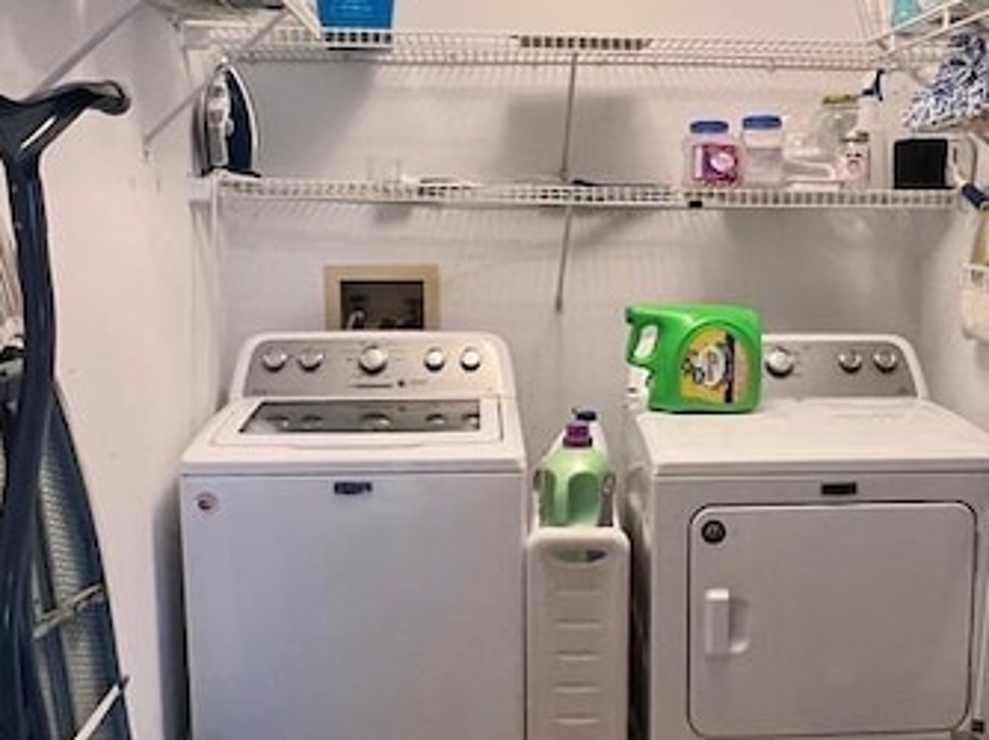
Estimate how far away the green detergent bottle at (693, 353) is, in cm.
267.8
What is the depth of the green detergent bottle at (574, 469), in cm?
246.5
